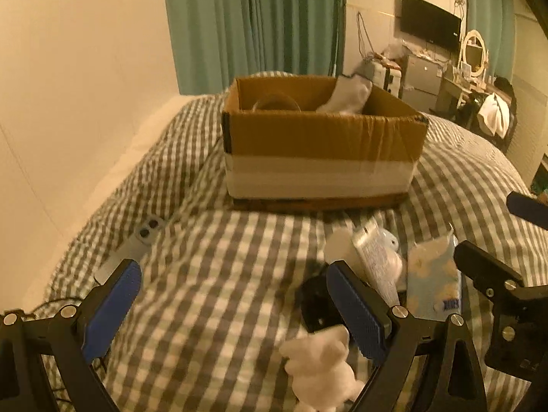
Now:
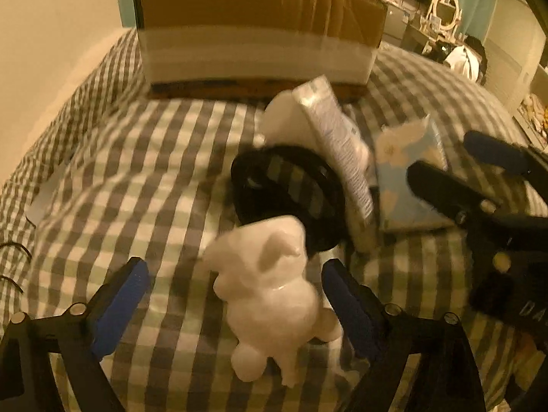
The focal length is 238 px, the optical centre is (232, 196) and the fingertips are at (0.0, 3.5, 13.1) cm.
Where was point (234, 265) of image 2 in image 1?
[303, 357]
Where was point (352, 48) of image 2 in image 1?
[398, 166]
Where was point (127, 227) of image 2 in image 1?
[222, 323]
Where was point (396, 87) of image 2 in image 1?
[430, 194]
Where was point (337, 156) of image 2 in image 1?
[378, 280]
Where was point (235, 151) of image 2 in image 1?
[303, 265]
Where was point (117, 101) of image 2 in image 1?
[189, 190]
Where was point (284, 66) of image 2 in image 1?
[343, 188]
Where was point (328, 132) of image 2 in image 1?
[373, 264]
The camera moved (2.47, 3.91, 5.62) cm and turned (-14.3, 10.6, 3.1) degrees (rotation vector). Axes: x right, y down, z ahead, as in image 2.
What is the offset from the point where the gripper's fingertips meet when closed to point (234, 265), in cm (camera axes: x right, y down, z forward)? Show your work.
Match in image 1: (303, 357)
Lens distortion: too large to triangulate
Depth ≈ 9.2 cm
Right of the camera = (x − centre x) × depth / focal length = (234 − 232) × 9.2 / 238 = 0.1 cm
Down from the camera = (y − centre y) × depth / focal length = (265 − 196) × 9.2 / 238 = 2.7 cm
From the fingertips = (right, down, depth) − fingertips = (0.1, 2.7, 9.2) − (0.0, 3.5, 13.1) = (0.1, -0.8, -3.9) cm
Between the fingers? maybe
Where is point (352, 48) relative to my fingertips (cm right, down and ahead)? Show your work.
Match in image 1: (398, 166)
Lens distortion: too large to triangulate
Depth ≈ 16.3 cm
Right of the camera ≈ 10.8 cm
Down from the camera ≈ -13.4 cm
From the fingertips = (right, down, depth) − fingertips = (10.8, -13.4, 16.3) − (0.0, 3.5, 13.1) = (10.8, -16.9, 3.2) cm
Between the fingers? no
